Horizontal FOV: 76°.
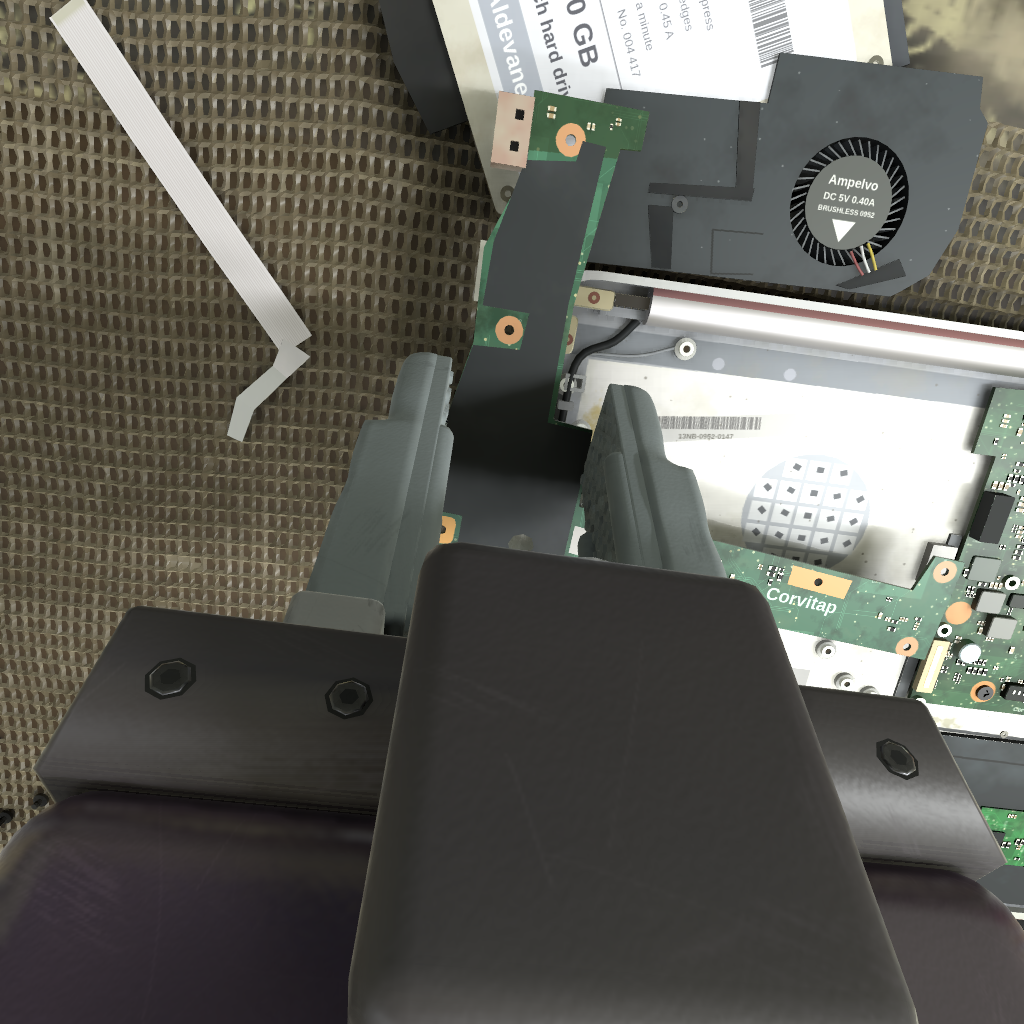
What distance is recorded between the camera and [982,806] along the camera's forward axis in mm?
217

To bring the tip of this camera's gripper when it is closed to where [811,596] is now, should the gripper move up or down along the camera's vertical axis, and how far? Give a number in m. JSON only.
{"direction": "down", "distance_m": 0.045}

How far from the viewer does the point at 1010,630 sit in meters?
0.194

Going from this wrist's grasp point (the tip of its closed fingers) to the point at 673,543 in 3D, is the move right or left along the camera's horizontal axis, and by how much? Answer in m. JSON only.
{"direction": "right", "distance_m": 0.025}

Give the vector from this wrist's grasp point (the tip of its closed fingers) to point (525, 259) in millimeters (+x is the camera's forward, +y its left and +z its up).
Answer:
(-9, -1, 35)

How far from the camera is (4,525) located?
0.660ft

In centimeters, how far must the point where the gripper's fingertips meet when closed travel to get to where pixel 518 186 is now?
5.1

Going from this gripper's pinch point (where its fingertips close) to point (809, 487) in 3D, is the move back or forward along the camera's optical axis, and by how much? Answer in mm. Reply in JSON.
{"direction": "forward", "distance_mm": 30}

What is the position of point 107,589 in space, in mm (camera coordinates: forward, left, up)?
(207, 128, -24)

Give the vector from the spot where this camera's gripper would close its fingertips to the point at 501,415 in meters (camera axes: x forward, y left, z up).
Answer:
(0.001, 0.005, 0.001)

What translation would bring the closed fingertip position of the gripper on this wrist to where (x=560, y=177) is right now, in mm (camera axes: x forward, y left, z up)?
(-14, -8, 51)

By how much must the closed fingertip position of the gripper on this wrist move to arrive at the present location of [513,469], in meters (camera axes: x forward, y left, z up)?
(0.006, 0.002, -0.011)

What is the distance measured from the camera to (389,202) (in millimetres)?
174

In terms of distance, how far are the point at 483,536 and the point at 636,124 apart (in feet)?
0.326

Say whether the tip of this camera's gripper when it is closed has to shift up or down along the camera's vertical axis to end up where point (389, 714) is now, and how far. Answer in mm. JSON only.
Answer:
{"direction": "down", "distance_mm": 43}

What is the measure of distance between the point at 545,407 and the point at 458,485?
2.9cm

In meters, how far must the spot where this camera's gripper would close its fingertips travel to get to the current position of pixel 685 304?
0.052

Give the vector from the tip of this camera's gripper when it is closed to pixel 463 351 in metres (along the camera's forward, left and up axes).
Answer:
(0.030, 0.016, 0.024)

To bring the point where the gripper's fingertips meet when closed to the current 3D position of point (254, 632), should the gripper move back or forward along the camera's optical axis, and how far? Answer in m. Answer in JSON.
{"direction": "back", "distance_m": 0.085}

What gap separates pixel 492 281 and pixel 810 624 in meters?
0.123
